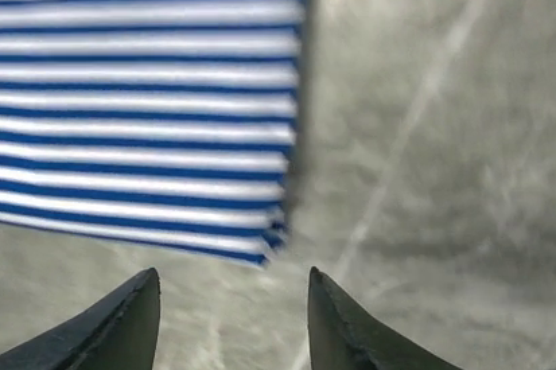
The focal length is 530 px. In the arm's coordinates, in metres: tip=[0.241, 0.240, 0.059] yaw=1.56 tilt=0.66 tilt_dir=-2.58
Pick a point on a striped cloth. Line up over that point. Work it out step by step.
Striped cloth: pixel (73, 66)
Going straight down, the gripper lands at: (291, 228)
Offset right in the image ≈ -0.086 m
Offset up in the image ≈ 0.056 m
Image right, in the arm's axes = (cos(yaw), sin(yaw)) = (cos(1.56), sin(1.56)) = (0.011, 1.000)
Image up, in the arm's axes = (-sin(yaw), cos(yaw)) = (-1.000, 0.011)
Move = offset right × image right + offset up × image up = -0.086 × (0.011, 1.000) + 0.056 × (-1.000, 0.011) = (-0.057, -0.085) m
Target = tip + move = (0.241, 0.240) + (-0.057, -0.085) = (0.184, 0.155) m
Distance to move = √((-0.057)² + (-0.085)²) = 0.102 m
Lined up to begin with (within 0.02 m)? 0.102 ≥ 0.02, so no
